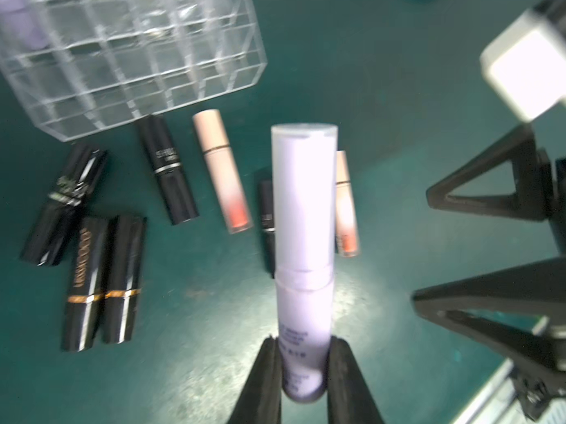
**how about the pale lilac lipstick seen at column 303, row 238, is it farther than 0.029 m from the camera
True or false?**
true

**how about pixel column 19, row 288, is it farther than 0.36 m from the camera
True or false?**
false

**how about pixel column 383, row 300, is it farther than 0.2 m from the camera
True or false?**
true

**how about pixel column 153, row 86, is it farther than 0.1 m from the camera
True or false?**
true

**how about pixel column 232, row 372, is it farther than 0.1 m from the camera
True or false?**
true

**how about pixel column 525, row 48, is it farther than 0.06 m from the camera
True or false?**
true

